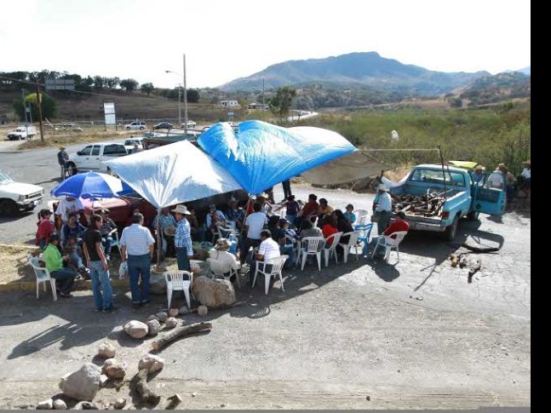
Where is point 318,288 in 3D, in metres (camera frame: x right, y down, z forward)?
(0.82, 1.55, 9.22)

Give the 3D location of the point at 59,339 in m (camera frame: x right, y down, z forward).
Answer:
(-3.13, 1.92, 6.88)

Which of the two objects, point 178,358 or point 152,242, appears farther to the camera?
point 152,242

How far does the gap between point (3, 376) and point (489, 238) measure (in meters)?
11.4

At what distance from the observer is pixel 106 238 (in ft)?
32.9

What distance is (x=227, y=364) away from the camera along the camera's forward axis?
6362 mm

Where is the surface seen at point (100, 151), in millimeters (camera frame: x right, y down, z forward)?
(-7910, -2509, 21644)

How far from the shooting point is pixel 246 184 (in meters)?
10.1

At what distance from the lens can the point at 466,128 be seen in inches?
1292

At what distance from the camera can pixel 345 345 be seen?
7001mm

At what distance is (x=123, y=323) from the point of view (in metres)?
7.46

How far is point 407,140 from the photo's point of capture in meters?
27.6

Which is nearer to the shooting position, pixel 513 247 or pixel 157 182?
pixel 157 182

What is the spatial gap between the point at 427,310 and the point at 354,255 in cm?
302

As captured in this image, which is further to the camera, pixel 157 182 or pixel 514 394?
pixel 157 182

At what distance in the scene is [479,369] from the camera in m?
6.43

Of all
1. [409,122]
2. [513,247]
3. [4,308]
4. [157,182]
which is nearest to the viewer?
[4,308]

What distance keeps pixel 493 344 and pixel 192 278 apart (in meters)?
4.80

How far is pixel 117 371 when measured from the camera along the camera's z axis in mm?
5781

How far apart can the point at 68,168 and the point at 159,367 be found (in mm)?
17913

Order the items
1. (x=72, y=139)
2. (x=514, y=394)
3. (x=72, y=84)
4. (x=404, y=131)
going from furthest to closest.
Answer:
1. (x=72, y=84)
2. (x=72, y=139)
3. (x=404, y=131)
4. (x=514, y=394)

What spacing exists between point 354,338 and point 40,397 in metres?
4.26

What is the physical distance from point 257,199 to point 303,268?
267 centimetres
